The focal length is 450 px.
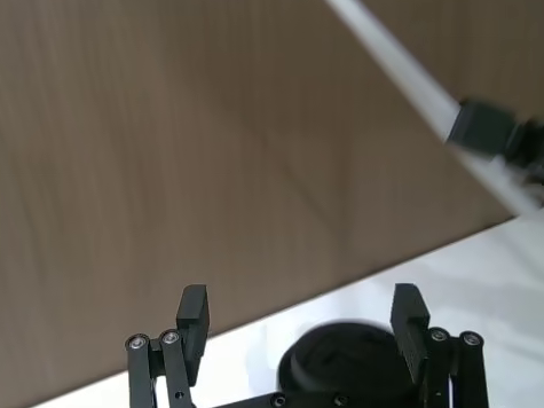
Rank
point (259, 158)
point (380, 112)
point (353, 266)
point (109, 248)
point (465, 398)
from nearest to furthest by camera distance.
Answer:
point (465, 398)
point (109, 248)
point (259, 158)
point (380, 112)
point (353, 266)

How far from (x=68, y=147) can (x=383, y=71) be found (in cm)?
29.9

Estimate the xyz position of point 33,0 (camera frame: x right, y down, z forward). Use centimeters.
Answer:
(-15.5, -13.2, 29.5)

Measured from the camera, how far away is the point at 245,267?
44.8cm

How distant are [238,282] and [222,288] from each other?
0.68 inches

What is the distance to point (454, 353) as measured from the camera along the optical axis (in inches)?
5.72

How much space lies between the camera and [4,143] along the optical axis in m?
0.313

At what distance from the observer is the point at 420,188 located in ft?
1.751

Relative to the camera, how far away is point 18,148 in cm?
31.8

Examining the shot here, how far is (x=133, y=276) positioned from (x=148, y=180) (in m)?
0.087

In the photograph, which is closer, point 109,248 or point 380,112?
point 109,248

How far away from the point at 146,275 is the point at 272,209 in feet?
0.432

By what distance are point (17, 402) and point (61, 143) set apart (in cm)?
22.3

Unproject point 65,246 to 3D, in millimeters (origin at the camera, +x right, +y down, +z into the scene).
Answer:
(-161, 34, 356)

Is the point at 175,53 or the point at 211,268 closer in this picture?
the point at 175,53

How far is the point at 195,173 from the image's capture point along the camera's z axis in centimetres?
38.9

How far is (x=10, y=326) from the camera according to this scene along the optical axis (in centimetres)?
35.5

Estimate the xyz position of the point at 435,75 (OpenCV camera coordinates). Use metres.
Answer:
(0.177, -0.139, 0.482)

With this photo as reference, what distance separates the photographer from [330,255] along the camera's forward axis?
19.55 inches

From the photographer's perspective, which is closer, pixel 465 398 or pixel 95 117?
pixel 465 398

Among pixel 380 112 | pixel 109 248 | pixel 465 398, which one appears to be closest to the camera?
pixel 465 398

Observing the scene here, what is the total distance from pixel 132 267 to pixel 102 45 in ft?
0.591

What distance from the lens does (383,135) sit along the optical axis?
476mm
